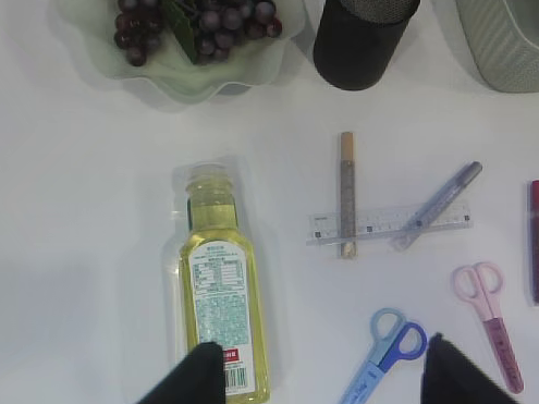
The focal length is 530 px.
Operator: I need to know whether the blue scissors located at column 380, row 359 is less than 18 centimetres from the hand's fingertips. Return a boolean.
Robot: false
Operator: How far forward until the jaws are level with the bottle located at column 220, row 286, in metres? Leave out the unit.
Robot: 0.27
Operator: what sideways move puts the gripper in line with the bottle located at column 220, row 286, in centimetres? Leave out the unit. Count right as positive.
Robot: -8
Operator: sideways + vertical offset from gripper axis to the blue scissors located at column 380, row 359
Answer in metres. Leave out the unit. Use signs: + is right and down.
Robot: [0.05, 0.20]
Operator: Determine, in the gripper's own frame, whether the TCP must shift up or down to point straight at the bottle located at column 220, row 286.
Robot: down
